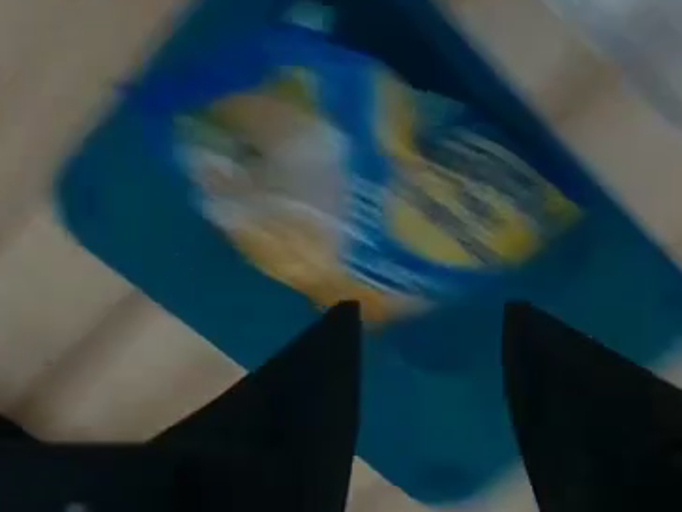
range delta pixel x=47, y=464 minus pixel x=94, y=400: -24.0 cm
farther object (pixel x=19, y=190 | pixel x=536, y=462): pixel x=19, y=190
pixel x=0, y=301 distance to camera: 25.8 cm
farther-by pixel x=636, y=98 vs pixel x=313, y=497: 15.0 cm
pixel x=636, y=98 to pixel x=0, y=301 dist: 26.4 cm
